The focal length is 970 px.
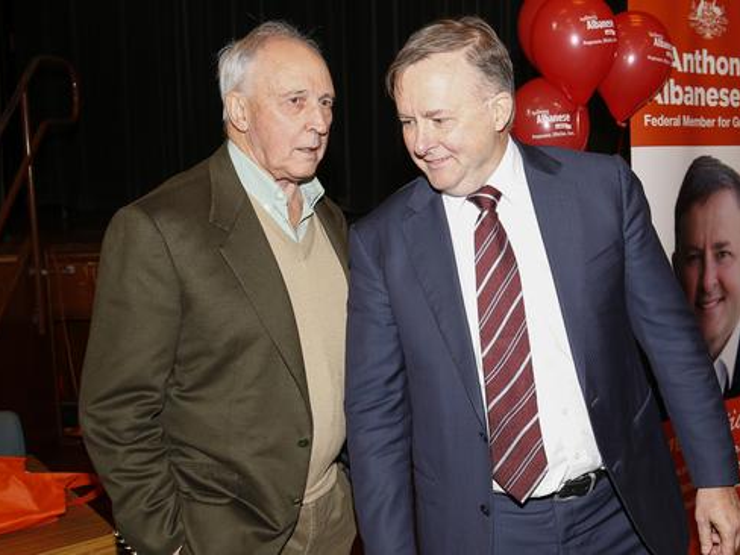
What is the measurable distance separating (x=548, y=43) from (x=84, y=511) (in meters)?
1.74

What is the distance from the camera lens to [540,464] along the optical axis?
170cm

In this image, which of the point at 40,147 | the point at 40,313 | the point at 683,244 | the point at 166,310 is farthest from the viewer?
the point at 40,147

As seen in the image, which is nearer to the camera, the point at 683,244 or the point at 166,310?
the point at 166,310

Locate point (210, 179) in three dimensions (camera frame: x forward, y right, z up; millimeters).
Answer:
(1867, -308, 188)

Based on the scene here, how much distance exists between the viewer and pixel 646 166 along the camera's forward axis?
9.65ft

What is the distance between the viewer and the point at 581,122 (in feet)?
9.26

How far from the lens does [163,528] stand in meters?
1.75

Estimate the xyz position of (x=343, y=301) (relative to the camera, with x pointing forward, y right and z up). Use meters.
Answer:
(1.93, -0.05, -0.05)

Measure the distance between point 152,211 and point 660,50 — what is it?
168cm

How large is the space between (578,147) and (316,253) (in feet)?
3.88

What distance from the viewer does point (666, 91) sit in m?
2.93

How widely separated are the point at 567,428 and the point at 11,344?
4.08 m

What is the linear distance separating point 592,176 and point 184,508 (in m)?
0.98

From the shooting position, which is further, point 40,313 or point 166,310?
point 40,313

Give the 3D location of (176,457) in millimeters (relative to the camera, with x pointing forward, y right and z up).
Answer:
(1827, -364, -338)

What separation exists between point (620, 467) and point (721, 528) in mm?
250

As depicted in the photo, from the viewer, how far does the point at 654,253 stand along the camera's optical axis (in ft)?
5.93

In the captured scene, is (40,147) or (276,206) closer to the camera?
(276,206)

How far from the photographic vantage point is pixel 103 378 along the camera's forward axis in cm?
173

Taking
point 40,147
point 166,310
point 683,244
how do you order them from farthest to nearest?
point 40,147
point 683,244
point 166,310

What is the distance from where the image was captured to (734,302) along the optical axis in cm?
327

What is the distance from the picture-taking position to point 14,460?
206 cm
